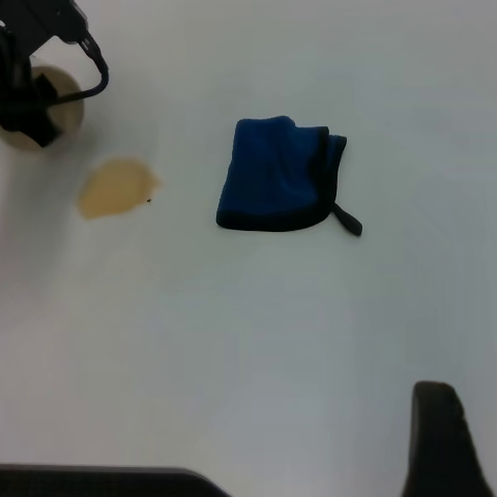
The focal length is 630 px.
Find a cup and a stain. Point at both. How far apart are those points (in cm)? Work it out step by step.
Cup: at (64, 115), depth ~ 59.8 cm
Stain: at (116, 186), depth ~ 60.2 cm
Gap in the image plane ~ 8.2 cm
Depth gap = 60.2 - 59.8 = 0.4 cm
Distance = sqrt(gap in the image plane**2 + depth gap**2) = sqrt(8.2**2 + 0.4**2) = 8.2 cm
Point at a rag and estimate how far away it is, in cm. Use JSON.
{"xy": [278, 171], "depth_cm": 59.0}
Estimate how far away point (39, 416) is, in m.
0.487
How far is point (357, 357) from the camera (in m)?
0.500
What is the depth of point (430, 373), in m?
0.490
